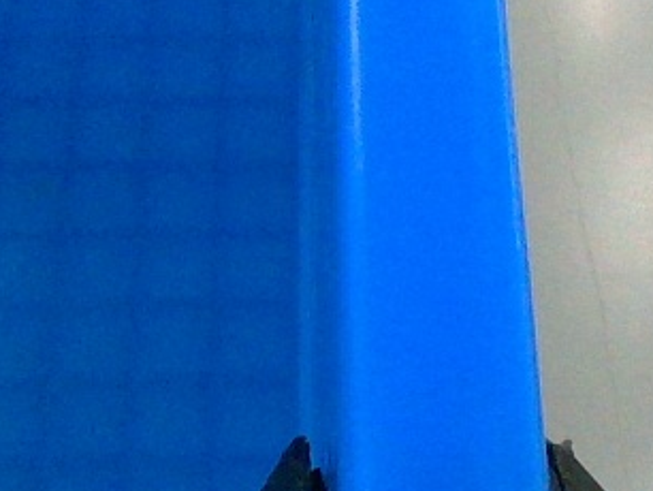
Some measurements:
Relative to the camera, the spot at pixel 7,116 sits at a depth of 10.0 in.
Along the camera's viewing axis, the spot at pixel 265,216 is 9.6 in out.
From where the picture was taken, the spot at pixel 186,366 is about 8.9 in away.
